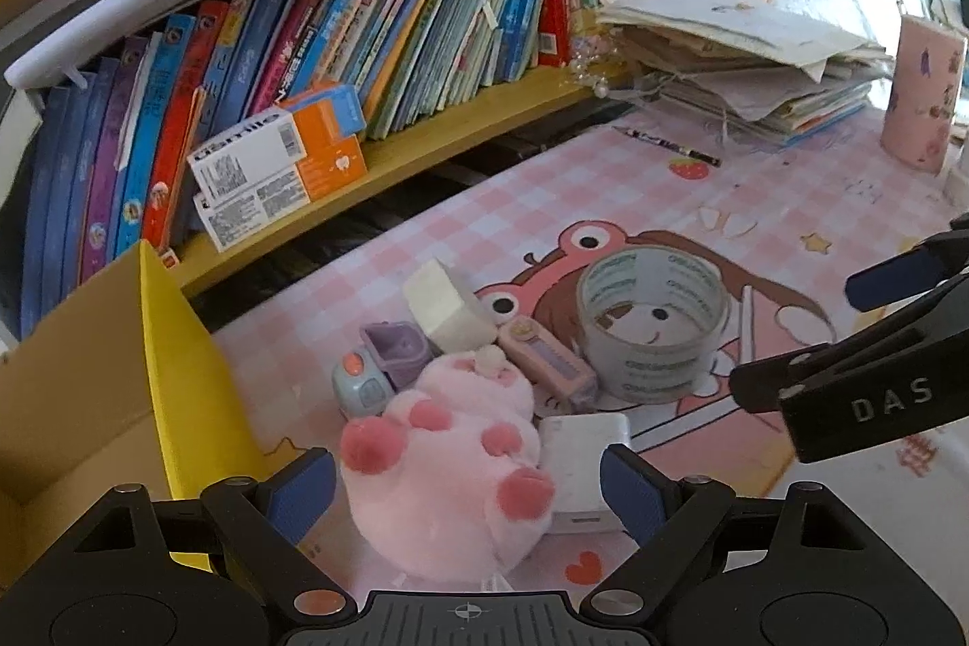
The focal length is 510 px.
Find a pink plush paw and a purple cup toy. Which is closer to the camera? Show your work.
Pink plush paw: pixel (452, 474), depth ≈ 18.1 cm
Purple cup toy: pixel (395, 349), depth ≈ 26.7 cm
Compare the depths: 18.1 < 26.7
Answer: pink plush paw
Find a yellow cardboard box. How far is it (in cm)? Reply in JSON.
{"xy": [61, 406], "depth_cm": 27.3}
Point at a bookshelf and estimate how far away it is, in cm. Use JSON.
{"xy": [401, 154], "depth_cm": 43.1}
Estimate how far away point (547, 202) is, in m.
0.406
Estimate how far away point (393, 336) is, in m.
0.274
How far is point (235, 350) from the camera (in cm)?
35.0
